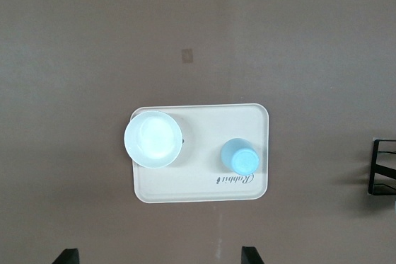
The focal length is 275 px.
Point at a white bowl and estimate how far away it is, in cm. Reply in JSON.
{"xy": [154, 139], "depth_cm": 59.7}
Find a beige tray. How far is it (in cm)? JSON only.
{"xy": [198, 188], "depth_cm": 63.4}
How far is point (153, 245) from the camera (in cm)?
65.6
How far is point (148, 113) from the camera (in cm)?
56.4
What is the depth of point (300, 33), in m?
0.581
